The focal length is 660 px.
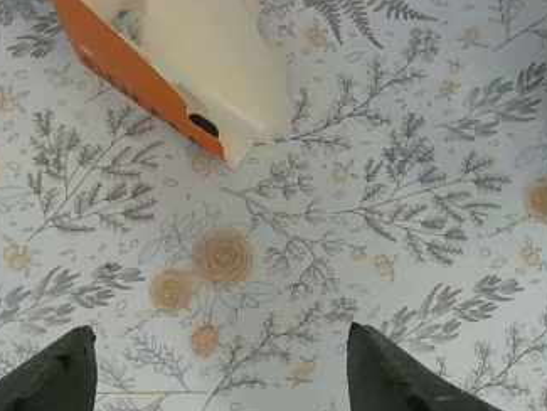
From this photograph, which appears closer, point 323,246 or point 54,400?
point 54,400

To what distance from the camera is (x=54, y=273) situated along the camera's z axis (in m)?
0.428

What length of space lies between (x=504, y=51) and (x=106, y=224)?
0.297m

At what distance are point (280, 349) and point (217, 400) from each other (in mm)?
53

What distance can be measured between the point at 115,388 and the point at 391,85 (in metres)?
0.276

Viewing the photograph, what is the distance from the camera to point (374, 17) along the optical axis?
1.541ft

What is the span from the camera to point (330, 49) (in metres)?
0.464

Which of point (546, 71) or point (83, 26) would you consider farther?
point (546, 71)

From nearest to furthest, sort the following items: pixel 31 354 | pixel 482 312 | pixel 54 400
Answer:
pixel 54 400 → pixel 31 354 → pixel 482 312

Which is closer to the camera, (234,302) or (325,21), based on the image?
(234,302)

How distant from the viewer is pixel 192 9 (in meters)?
0.359

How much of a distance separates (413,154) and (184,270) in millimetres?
173

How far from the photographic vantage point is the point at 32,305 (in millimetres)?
424

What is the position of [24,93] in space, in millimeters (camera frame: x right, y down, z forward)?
(-170, -76, 444)

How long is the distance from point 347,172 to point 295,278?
0.080 metres

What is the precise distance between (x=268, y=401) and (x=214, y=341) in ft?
0.175

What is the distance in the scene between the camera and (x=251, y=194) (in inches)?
17.55

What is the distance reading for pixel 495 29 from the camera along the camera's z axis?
1.558ft

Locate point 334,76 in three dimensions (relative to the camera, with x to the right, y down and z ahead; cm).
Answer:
(4.0, -8.7, 46.2)

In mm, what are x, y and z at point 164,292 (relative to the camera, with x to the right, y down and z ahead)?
(-73, 58, 432)

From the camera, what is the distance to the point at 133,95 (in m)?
0.427

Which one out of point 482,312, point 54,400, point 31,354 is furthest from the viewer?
point 482,312

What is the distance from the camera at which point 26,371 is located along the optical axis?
10.9cm
